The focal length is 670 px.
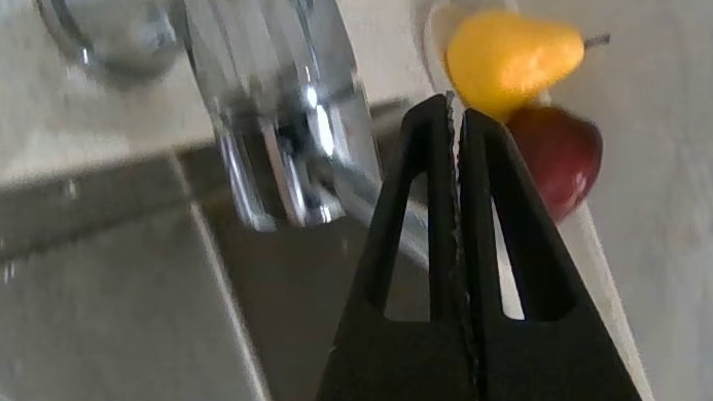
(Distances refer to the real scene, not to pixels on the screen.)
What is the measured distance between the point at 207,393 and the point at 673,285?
0.36 metres

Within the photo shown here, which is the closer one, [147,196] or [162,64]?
[162,64]

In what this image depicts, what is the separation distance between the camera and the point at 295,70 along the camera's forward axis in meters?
0.19

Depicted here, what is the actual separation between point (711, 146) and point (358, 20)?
28.3 centimetres

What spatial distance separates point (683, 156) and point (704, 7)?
110 millimetres

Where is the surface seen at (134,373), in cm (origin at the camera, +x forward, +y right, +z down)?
(45.7, -14.6, 11.3)

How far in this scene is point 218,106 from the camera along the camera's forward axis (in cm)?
19.2

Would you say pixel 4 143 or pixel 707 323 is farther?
pixel 707 323

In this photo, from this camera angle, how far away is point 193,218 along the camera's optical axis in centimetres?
53.0

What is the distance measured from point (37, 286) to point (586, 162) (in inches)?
14.22

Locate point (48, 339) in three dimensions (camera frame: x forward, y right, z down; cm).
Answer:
(41.5, -18.4, 8.3)

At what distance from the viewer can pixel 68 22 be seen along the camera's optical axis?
0.699 ft

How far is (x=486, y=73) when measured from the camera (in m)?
0.46

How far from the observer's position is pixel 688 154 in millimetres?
488

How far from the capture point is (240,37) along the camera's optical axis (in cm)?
18.7

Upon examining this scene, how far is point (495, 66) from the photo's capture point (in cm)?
45.5

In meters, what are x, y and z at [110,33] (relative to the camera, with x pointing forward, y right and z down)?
(0.214, -0.078, -0.054)

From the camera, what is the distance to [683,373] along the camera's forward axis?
1.715 feet

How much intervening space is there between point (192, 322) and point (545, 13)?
0.36m

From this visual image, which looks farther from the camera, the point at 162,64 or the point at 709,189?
the point at 709,189

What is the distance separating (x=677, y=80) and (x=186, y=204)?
1.254 feet
